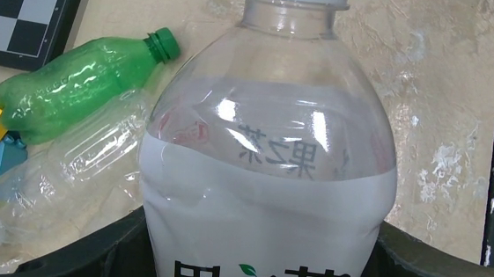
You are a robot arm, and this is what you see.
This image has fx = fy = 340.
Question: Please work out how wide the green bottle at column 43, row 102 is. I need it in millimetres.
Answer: about 56 mm

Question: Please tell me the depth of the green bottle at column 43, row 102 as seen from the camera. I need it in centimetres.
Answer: about 28.8 cm

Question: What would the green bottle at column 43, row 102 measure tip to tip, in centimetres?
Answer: about 16.2 cm

